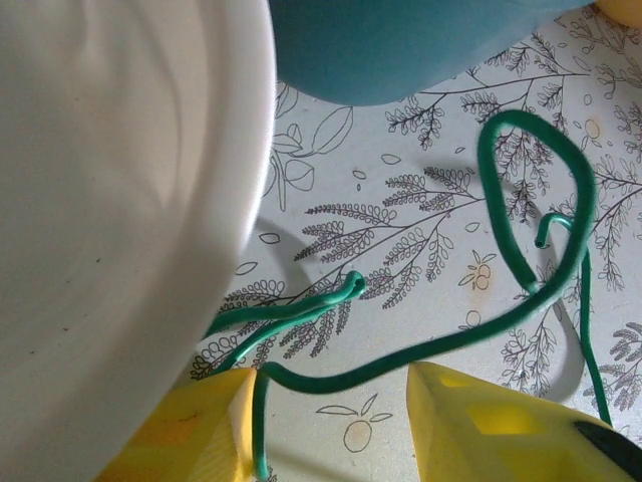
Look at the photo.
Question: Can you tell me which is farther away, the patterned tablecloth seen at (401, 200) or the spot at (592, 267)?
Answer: the spot at (592, 267)

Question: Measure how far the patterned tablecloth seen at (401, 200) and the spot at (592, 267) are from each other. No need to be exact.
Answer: 89 millimetres

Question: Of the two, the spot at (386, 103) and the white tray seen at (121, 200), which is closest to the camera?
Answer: the white tray seen at (121, 200)

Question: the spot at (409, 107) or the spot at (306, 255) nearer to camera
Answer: the spot at (306, 255)

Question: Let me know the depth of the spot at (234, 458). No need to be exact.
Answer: 74 millimetres

